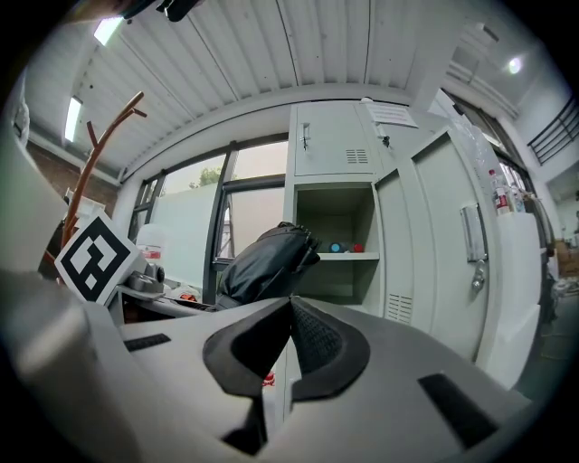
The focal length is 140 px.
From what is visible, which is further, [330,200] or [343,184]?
[330,200]

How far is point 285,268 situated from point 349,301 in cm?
59.4

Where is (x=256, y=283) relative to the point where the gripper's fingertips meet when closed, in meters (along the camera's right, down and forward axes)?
(-0.027, 0.000, 0.023)

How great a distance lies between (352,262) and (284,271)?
680mm

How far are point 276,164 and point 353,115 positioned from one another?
104.2cm

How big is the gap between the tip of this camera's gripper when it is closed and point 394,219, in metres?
0.34

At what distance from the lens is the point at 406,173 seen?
0.811 ft

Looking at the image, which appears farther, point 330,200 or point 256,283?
point 330,200

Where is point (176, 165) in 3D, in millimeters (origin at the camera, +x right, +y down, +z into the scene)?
(-2075, -1194, 1928)

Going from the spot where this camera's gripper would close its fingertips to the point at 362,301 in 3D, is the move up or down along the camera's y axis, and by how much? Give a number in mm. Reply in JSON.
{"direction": "down", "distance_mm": 245}

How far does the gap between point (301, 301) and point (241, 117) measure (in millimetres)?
1896

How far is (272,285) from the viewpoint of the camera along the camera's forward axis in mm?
133

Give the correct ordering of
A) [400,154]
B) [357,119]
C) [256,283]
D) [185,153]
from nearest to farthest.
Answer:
[256,283] < [400,154] < [357,119] < [185,153]

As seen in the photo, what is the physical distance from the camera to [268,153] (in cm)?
144.6

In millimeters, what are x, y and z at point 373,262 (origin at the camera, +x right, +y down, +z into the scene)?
(281, 110, 418)

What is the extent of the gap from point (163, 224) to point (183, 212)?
20.84 inches

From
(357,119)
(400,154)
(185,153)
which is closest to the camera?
(400,154)

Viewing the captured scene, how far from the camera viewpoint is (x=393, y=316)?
25.1 cm

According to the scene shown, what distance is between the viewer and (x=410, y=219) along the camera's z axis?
0.24 meters

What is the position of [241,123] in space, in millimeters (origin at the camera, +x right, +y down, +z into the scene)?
(-594, -1286, 1343)

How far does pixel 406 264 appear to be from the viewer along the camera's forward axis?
9.76 inches

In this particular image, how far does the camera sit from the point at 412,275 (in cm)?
22.5

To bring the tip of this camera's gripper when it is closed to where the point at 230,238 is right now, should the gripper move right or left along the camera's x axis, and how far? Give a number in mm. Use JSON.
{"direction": "left", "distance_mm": 611}

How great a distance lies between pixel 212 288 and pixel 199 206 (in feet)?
3.29

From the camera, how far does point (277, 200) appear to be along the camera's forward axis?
129.2 centimetres

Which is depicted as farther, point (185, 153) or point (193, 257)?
point (185, 153)

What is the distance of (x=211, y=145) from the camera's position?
1617 mm
